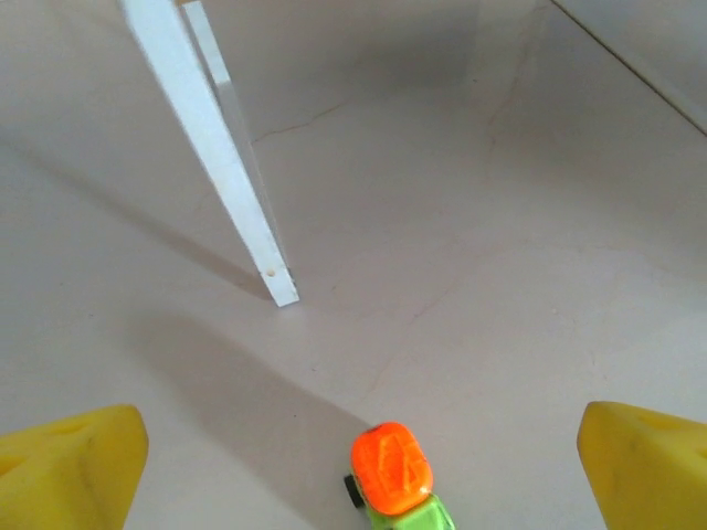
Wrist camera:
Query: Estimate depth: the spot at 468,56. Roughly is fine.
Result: It's roughly 33 centimeters from the lens.
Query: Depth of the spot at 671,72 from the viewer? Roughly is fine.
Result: 30 centimeters.
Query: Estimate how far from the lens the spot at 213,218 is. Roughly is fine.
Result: The spot at 213,218 sits about 26 centimeters away.
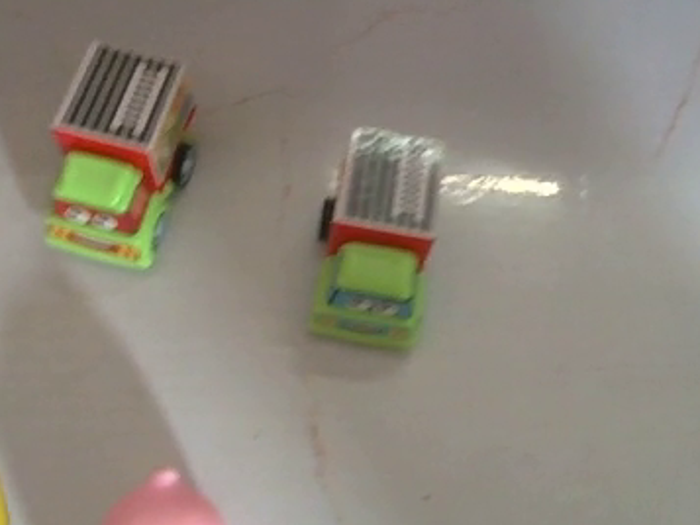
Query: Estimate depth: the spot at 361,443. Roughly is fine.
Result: It's roughly 21 centimeters from the lens.
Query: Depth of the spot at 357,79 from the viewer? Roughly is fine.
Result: 25 centimeters.
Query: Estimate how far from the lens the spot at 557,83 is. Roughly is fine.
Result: The spot at 557,83 sits about 26 centimeters away.
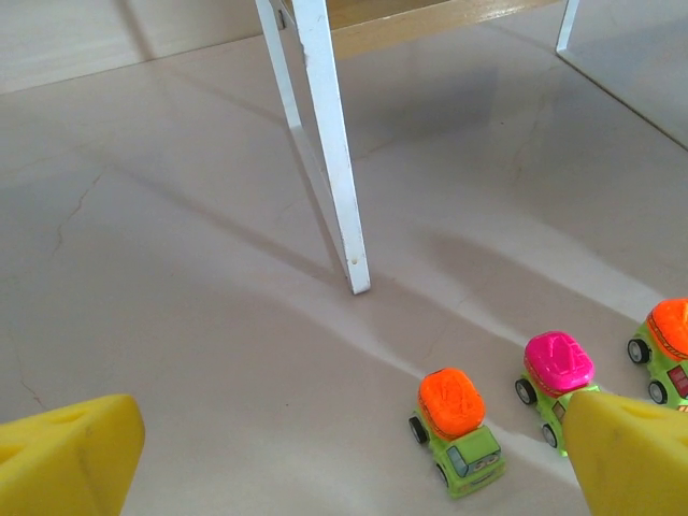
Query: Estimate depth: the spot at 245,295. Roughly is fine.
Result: It's roughly 29 centimeters from the lens.
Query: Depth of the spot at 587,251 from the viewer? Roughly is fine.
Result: 28 centimeters.
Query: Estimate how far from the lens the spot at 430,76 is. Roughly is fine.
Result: The spot at 430,76 sits about 43 centimeters away.
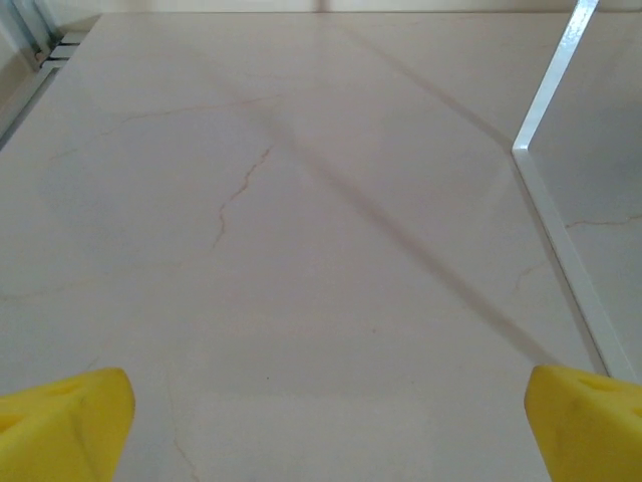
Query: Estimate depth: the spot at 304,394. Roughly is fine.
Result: It's roughly 19 centimeters from the lens.
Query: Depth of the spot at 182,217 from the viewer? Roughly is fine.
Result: 26 centimeters.
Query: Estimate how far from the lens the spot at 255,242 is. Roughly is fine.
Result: The spot at 255,242 sits about 25 centimeters away.
